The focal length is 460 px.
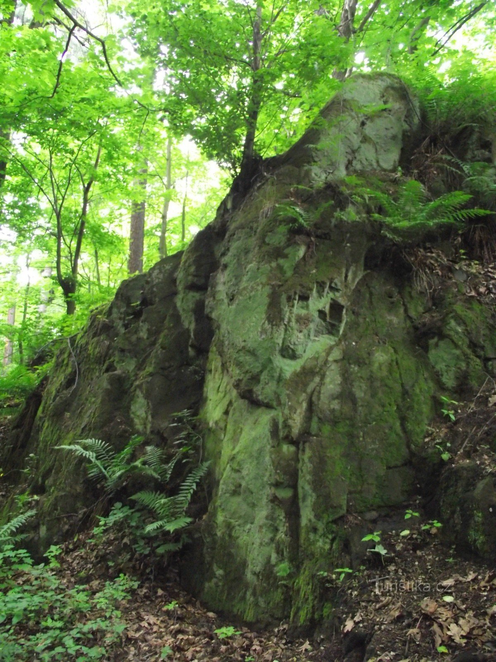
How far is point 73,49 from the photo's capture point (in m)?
16.9

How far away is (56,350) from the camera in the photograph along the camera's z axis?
9.98m

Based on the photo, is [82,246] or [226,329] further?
[82,246]

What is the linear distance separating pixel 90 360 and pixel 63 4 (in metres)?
5.55

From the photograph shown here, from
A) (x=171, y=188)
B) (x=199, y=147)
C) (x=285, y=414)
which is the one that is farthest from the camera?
(x=171, y=188)

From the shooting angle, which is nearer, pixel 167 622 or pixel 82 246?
pixel 167 622

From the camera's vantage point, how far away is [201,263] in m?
7.39

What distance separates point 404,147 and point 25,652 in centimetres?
796

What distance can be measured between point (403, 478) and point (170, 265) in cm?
513

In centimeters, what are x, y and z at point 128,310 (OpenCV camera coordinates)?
(-210, -36, 804)

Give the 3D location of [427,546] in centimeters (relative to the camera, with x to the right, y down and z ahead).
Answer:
(167, 200, 424)

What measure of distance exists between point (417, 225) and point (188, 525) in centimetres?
468

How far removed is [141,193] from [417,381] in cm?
1005

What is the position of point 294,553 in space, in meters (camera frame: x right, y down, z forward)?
(0.47, 2.22, 4.55)

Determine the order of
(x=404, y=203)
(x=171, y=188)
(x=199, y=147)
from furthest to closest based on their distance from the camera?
(x=171, y=188)
(x=199, y=147)
(x=404, y=203)

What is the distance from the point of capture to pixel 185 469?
5902 millimetres

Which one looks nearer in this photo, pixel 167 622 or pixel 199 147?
pixel 167 622

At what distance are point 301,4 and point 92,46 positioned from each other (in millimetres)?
4236

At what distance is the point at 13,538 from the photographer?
5.83 meters

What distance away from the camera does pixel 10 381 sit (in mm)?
9641

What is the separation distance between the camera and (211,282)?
6.91 m

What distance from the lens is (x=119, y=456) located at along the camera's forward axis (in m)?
6.21

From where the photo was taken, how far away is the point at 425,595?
12.3 feet
